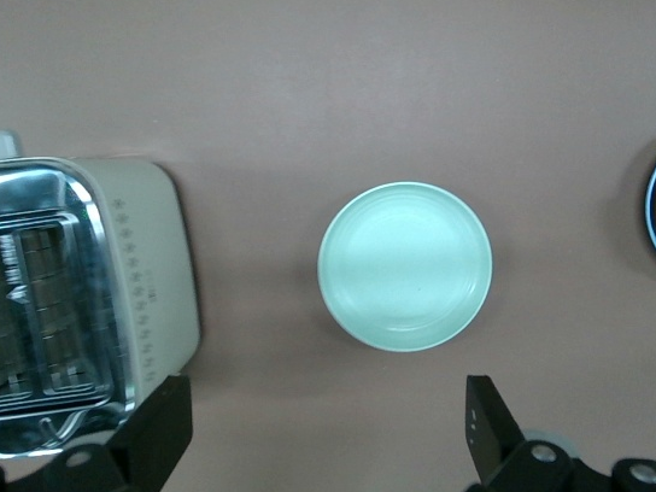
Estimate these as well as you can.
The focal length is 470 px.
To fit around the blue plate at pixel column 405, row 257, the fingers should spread 20.0 cm.
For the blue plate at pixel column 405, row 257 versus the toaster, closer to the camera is the toaster.
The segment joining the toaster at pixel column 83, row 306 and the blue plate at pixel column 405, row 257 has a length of 33.0 cm.
